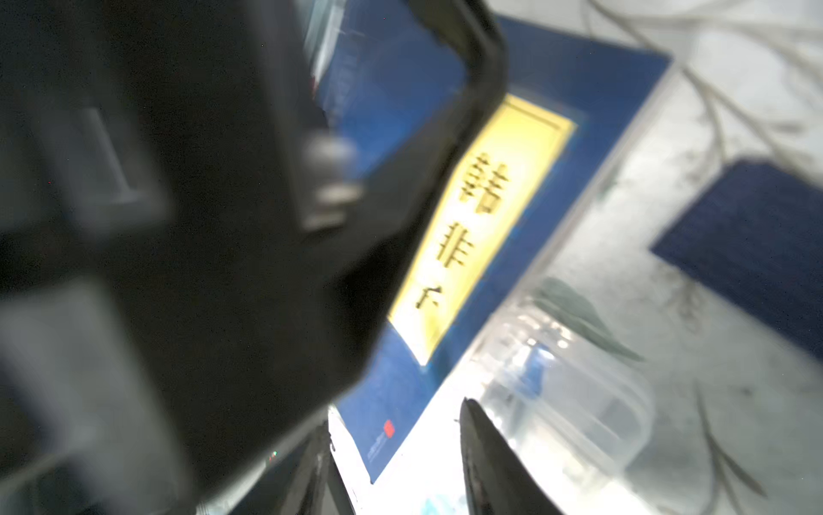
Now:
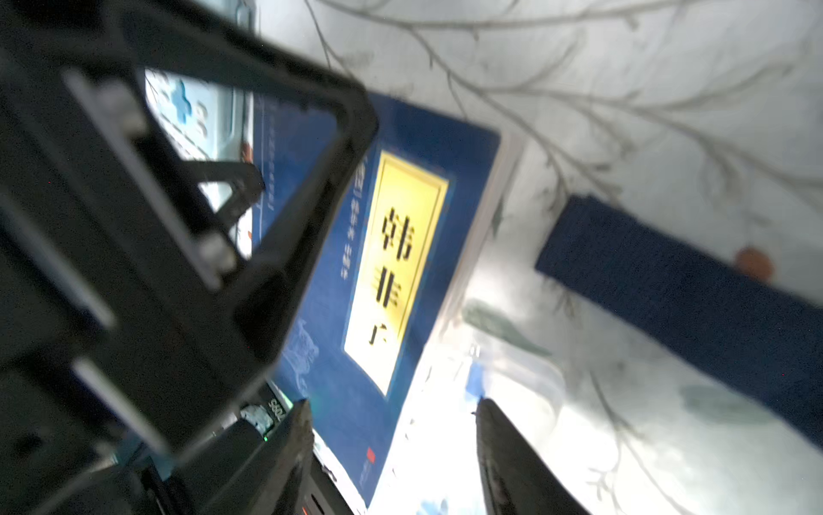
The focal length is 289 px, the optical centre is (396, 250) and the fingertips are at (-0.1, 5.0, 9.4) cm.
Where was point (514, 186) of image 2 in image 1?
[643, 144]
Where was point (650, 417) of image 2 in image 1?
[772, 464]
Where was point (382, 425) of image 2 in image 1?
[411, 398]
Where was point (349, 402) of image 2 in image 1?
[375, 368]
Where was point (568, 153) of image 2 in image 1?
[739, 106]
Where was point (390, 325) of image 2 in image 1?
[448, 288]
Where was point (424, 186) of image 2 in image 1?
[539, 126]
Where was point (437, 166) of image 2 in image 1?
[560, 103]
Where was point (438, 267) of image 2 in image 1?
[530, 228]
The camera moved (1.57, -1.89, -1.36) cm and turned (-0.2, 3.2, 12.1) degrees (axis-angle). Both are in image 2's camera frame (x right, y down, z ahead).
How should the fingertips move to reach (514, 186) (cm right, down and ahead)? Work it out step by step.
Same point in image 1: (643, 144)
Lens distortion: small
With the camera's turn undone = (643, 144) rotated by (0.2, -3.2, -12.1) degrees = (591, 102)
Disparity in y = 102 - 186 = -84 px
Pixels from centre = 102 - 250 = -148 px
Depth = (focal length * move down - pixels from centre * move ahead) / disparity = (289 * (-1.89) - (-148) * (-1.36)) / (-84) = (-546.21 - 201.28) / (-84) = -747.49 / (-84) = 8.9 cm
Right of the camera = (x - centre x) * depth / focal length = (514 - 396) * 8.9 / 289 = 3.6 cm
Down from the camera = (y - centre y) * depth / focal length = (186 - 250) * 8.9 / 289 = -2.0 cm
Offset = (right, down, depth) - fingertips = (3.6, -2.0, 8.9) - (-0.1, 5.0, 9.4) = (3.7, -7.0, -0.5) cm
Between the fingers? no
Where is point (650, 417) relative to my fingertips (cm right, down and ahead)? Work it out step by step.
Same point in image 1: (772, 464)
Lens distortion: small
With the camera's turn undone = (772, 464) rotated by (0.2, -3.2, -12.1) degrees = (763, 372)
Disparity in x = 763 - 650 = 113 px
Pixels from centre = 763 - 396 = 367 px
Depth = (focal length * move right - pixels from centre * move ahead) / disparity = (289 * 1.57 - 367 * (-1.36)) / 113 = (453.73 - (-499.12)) / 113 = 952.85 / 113 = 8.4 cm
Right of the camera ≈ 7.4 cm
Down from the camera ≈ 4.6 cm
Offset = (right, down, depth) - fingertips = (7.4, 4.6, 8.4) - (-0.1, 5.0, 9.4) = (7.5, -0.4, -1.0) cm
Between the fingers? no
